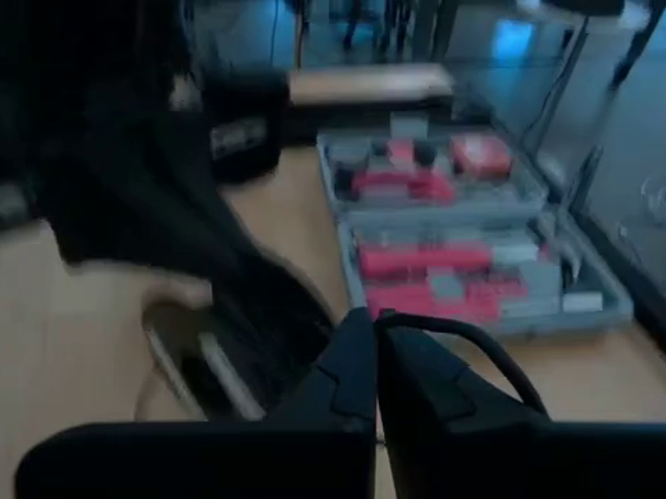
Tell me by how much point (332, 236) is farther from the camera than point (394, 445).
30.7 cm

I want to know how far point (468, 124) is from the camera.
50.3 cm

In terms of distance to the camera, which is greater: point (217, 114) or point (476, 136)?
Point (476, 136)

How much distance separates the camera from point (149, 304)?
32.8 cm

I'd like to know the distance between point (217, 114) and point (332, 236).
18.6 cm

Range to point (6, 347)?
29.7 cm

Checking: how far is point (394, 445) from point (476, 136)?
44.4 cm

